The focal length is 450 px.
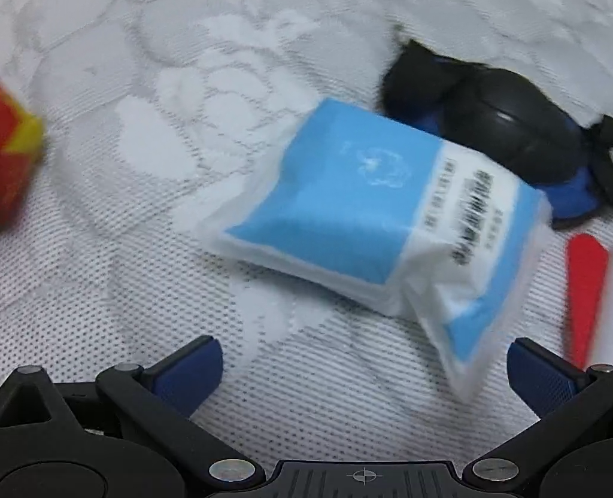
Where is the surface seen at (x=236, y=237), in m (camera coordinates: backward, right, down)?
(-0.163, -0.026, -0.004)

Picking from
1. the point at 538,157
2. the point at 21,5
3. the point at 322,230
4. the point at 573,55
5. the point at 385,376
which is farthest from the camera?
the point at 573,55

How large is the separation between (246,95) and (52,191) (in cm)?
10.4

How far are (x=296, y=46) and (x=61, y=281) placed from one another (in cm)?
16.8

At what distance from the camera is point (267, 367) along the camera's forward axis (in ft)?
0.541

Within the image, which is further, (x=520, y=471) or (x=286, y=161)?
(x=286, y=161)

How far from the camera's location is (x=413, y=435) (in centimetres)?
15.9

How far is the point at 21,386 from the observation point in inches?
3.28

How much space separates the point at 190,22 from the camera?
23.0 centimetres

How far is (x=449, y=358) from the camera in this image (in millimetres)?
160

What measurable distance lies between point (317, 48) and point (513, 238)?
15.0cm

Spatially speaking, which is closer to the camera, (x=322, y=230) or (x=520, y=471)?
(x=520, y=471)

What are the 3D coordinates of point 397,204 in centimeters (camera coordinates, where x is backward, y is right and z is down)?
(-14.6, 3.0, -1.5)

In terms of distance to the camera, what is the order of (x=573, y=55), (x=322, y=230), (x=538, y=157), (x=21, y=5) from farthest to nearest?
(x=573, y=55), (x=21, y=5), (x=538, y=157), (x=322, y=230)

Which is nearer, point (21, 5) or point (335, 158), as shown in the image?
point (335, 158)

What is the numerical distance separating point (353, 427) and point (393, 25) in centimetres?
22.3

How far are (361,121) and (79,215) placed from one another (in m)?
0.127

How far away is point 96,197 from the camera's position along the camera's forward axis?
184mm

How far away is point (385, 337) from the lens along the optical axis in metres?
0.173

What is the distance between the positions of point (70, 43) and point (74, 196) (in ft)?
0.355

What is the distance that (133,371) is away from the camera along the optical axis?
0.334 ft

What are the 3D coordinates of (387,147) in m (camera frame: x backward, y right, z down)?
(-0.155, 0.028, -0.036)

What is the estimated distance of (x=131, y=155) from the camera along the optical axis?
0.634 feet
